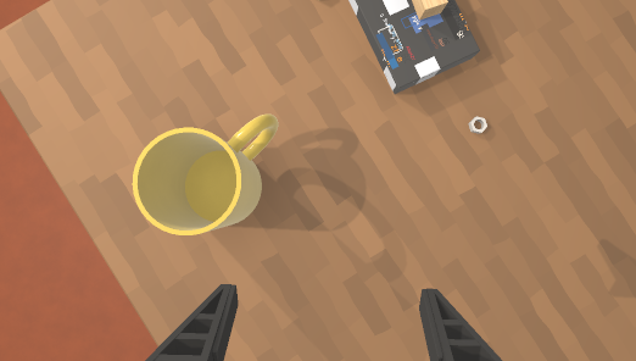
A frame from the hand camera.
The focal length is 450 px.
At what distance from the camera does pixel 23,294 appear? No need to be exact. ~124cm
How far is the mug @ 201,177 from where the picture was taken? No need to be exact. ~38cm
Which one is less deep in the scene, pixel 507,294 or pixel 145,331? Pixel 507,294
